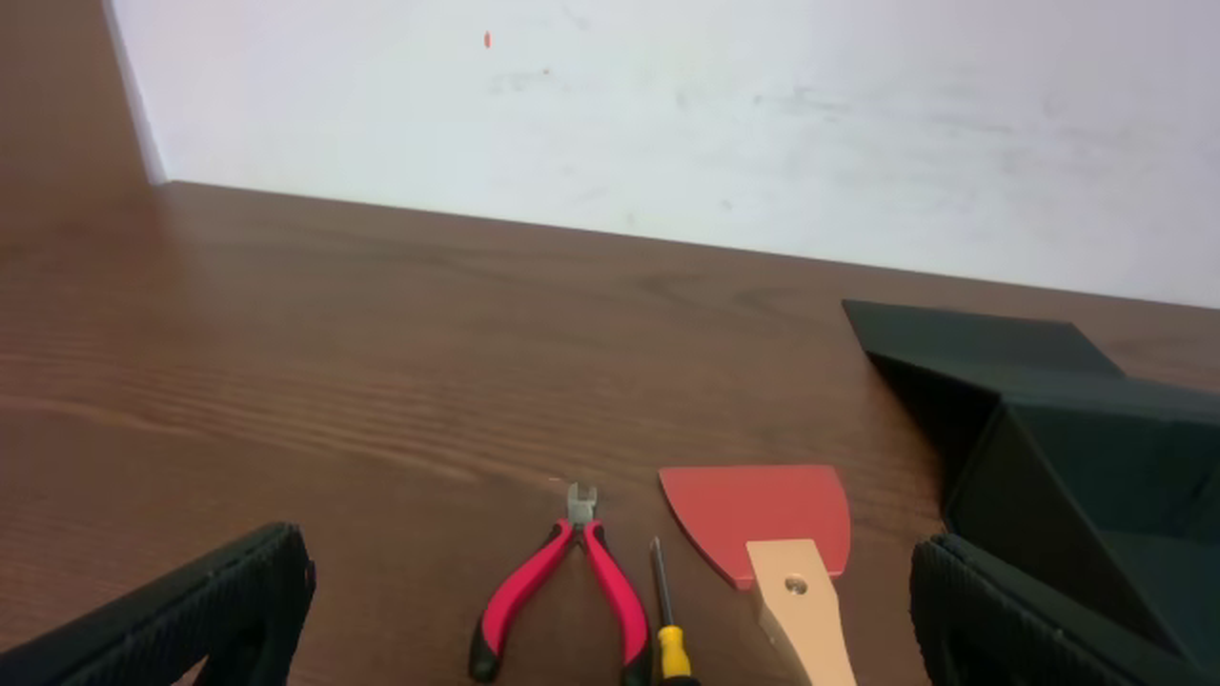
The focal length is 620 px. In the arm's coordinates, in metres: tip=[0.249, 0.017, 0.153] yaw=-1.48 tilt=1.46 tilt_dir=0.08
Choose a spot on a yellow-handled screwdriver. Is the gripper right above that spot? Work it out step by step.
Yellow-handled screwdriver: at (673, 652)
Where the gripper would land: below the picture
Gap right in the picture ≈ 0.035 m
Gap up in the picture ≈ 0.079 m
Picture right, in the arm's axes = (cos(yaw), sin(yaw)) = (cos(-1.48), sin(-1.48)) = (0.091, -0.996)
Picture up, in the arm's axes = (-sin(yaw), cos(yaw)) = (0.996, 0.091)
Move = gap right × picture right + gap up × picture up = 0.035 × (0.091, -0.996) + 0.079 × (0.996, 0.091) = (0.082, -0.028) m
Goal = tip + move = (0.249, 0.017) + (0.082, -0.028) = (0.331, -0.011) m
Length of the move = √(0.082² + (-0.028)²) = 0.087 m
Lined up (within 0.02 m)? 0.087 ≥ 0.02, so no
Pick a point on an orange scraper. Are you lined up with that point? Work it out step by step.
Orange scraper: at (763, 524)
Where the gripper would land: below the picture
Gap right in the picture ≈ 0.085 m
Gap up in the picture ≈ 0.148 m
Picture right, in the arm's axes = (cos(yaw), sin(yaw)) = (cos(-1.48), sin(-1.48)) = (0.091, -0.996)
Picture up, in the arm's axes = (-sin(yaw), cos(yaw)) = (0.996, 0.091)
Move = gap right × picture right + gap up × picture up = 0.085 × (0.091, -0.996) + 0.148 × (0.996, 0.091) = (0.155, -0.071) m
Goal = tip + move = (0.249, 0.017) + (0.155, -0.071) = (0.404, -0.054) m
Length of the move = √(0.155² + (-0.071)²) = 0.170 m
Lined up (within 0.02 m)? 0.170 ≥ 0.02, so no
